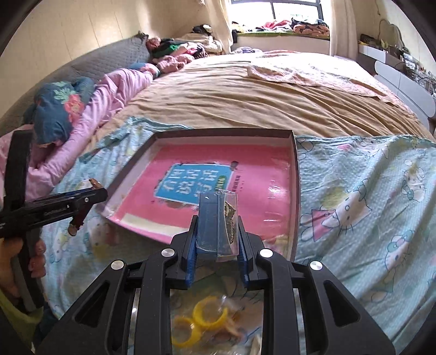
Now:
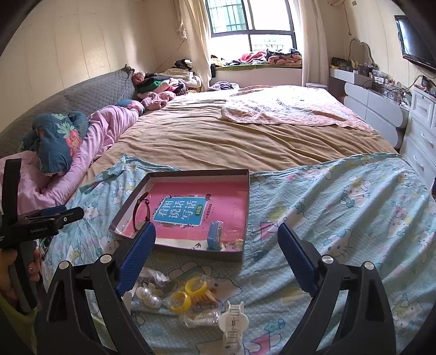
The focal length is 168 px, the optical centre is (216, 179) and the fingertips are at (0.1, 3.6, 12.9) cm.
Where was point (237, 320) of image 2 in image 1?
out of view
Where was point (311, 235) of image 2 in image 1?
[375, 234]
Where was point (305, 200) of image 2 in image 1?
[368, 181]
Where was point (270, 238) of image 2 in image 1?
[327, 236]
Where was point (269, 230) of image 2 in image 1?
[325, 224]
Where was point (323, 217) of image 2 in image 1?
[388, 209]
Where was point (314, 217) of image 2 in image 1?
[378, 208]
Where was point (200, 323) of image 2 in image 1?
out of view
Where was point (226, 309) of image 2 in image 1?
[254, 345]
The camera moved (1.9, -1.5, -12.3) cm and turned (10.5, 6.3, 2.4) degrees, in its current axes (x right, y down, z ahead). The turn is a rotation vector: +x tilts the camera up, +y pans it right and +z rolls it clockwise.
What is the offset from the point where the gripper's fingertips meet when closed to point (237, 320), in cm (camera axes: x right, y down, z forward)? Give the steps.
Match in image 1: out of view, so can't triangulate
Estimated depth ≈ 16.2 cm
Right of the camera ≈ 2.8 cm
Down from the camera ≈ 18.5 cm
Offset = (right, down, depth) - fingertips = (2.8, 18.5, 16.2) - (0.1, 3.6, 12.9) = (2.7, 14.9, 3.3) cm
Between the fingers? no
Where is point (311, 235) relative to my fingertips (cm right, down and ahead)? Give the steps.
Match in image 1: (375, 234)
Lens distortion: too large to triangulate
Estimated depth ≈ 26.5 cm
Right of the camera ≈ 17.7 cm
Down from the camera ≈ 10.4 cm
Offset = (right, down, depth) - fingertips = (17.7, 10.4, 26.5) - (0.1, 3.6, 12.9) = (17.6, 6.8, 13.6) cm
Between the fingers? no
